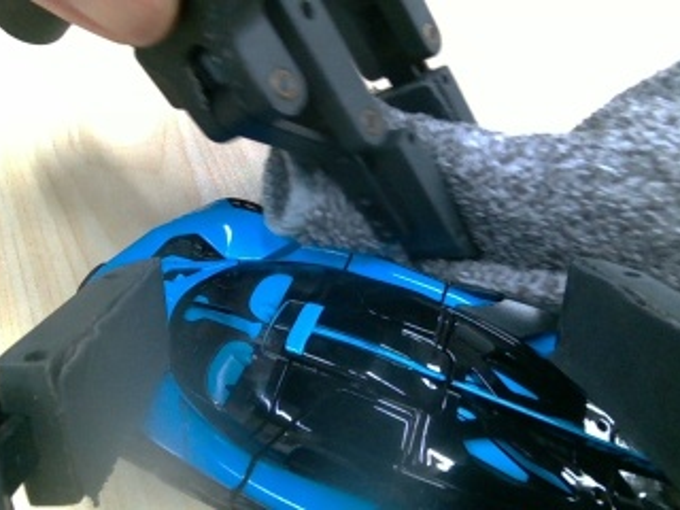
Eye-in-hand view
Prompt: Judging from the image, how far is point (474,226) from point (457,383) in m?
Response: 0.040 m.

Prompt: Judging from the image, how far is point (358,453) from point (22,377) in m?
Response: 0.053 m.

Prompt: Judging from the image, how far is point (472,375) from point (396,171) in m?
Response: 0.044 m.

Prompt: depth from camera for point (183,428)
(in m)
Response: 0.087 m.

